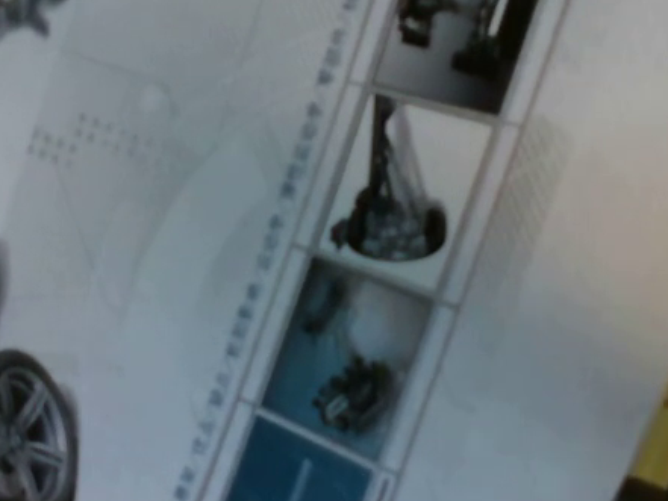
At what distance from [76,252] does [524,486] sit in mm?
84

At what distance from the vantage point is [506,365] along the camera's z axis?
0.402 feet

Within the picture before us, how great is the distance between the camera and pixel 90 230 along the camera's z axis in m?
0.156

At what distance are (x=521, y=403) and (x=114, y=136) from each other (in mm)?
82

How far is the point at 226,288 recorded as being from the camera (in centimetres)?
14.3

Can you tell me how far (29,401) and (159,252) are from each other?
36mm

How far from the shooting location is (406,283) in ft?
0.428

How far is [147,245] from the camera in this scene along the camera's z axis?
15.0 centimetres

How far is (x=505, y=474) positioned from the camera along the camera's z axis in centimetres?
12.1

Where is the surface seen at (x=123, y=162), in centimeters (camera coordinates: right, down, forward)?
(-3.6, -1.5, 15.5)

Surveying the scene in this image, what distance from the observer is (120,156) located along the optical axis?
0.156m

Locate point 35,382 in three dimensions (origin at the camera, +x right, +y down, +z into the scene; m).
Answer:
(-0.051, 0.023, 0.156)

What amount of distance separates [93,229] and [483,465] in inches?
3.04

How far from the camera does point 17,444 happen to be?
15.5cm

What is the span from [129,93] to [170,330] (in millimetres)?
42

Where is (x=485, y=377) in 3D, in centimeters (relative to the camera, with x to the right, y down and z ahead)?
(2.0, 1.7, 12.4)

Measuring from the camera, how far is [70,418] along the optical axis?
0.153 metres
